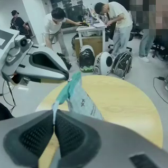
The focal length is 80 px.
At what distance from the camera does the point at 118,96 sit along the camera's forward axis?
43.7 cm

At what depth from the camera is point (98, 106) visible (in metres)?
0.412

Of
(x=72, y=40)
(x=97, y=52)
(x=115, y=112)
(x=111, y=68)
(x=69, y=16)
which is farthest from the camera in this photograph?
(x=69, y=16)

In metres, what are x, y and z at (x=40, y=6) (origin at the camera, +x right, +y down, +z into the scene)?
(-1.675, -3.583, 2.243)

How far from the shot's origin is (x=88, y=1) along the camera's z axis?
3065mm

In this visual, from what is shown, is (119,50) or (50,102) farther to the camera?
(119,50)

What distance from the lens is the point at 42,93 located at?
4.488 ft

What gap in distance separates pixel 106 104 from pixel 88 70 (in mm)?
1251

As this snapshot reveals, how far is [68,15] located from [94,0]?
1730mm

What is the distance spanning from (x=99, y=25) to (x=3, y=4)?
12.897 feet

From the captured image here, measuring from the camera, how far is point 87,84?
1.649ft

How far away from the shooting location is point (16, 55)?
0.107 metres

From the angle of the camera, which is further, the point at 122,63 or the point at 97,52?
the point at 97,52

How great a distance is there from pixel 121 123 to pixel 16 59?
438 millimetres

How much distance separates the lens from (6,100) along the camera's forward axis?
1.164 m

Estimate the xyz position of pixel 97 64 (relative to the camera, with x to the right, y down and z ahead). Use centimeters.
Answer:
(25.0, -33.8, 146.7)

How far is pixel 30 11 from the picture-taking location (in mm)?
1759
